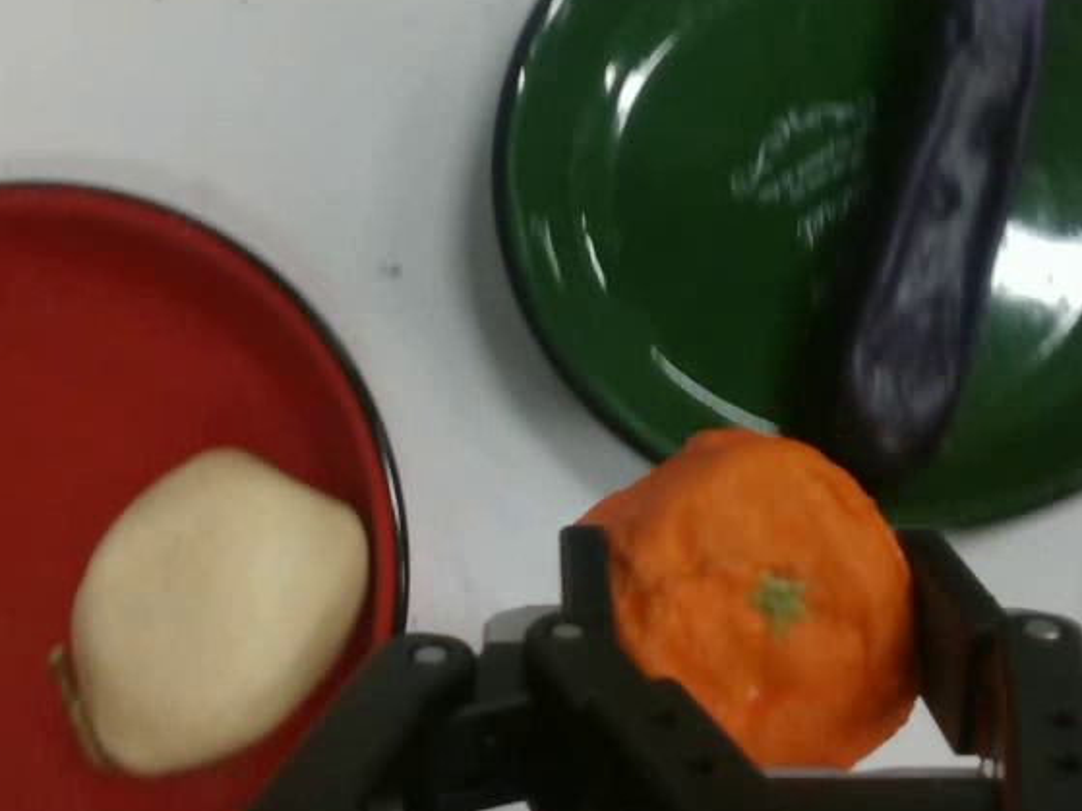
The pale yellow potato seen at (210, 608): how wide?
Edge to edge, the pale yellow potato seen at (210, 608) spans 6.7 cm.

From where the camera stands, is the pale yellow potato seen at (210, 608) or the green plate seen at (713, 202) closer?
The nearer to the camera, of the pale yellow potato seen at (210, 608) and the green plate seen at (713, 202), is the pale yellow potato.

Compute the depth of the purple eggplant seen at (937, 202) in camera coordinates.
From the viewpoint of this photo, the purple eggplant seen at (937, 202) is 32.2 cm away.

